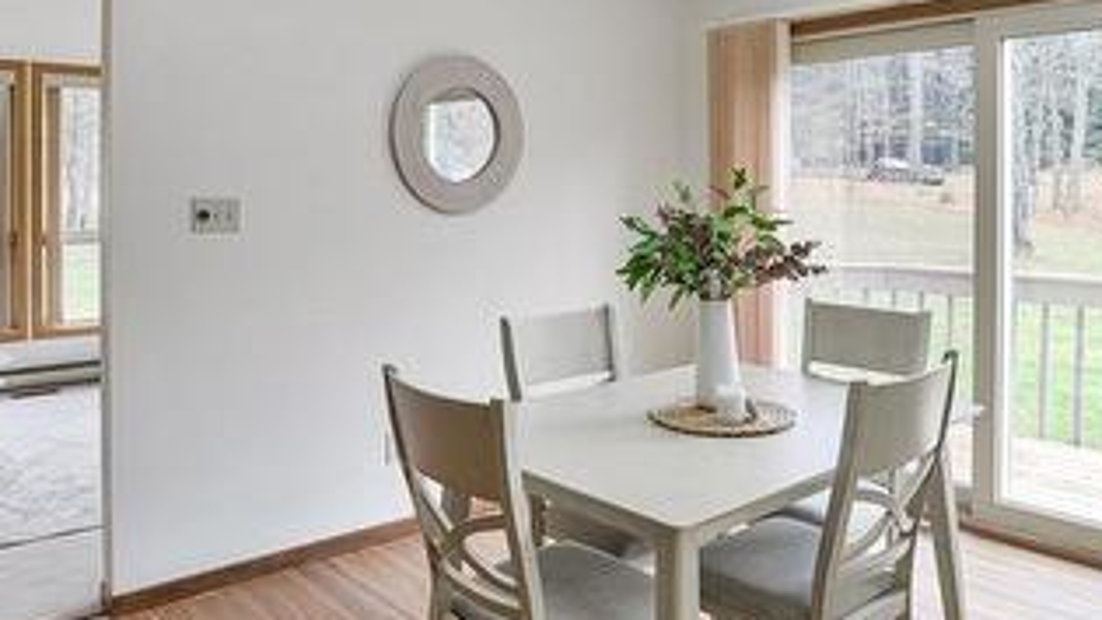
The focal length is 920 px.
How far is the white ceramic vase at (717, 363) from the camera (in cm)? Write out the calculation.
Endpoints: (721, 299), (720, 414)
Real size ≈ 28.6 cm
Size in pixels = √((721 - 720)² + (414 - 299)²) = 115 px
Distance = focal length · real size / size in pixels = 920 · 28.6 / 115 = 228.8 cm
